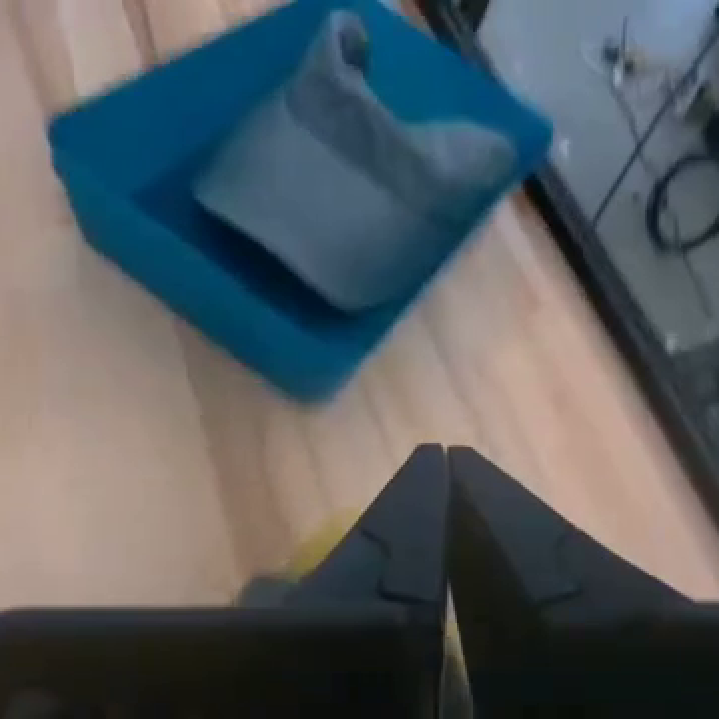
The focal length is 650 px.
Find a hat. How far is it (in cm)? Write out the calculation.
Pixel: (356, 188)
Edges: (268, 101), (450, 251)
Size in the image = √((450 − 268)² + (251 − 101)²) = 236 px
Real size ≈ 14.1 cm
Distance from the camera = focal length × real size / size in the image = 650 × 14.1 / 236 = 38.8 cm
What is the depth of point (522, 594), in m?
0.066
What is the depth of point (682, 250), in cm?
191.1
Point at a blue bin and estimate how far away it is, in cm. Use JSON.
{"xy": [134, 140], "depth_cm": 34.7}
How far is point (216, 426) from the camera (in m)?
0.320
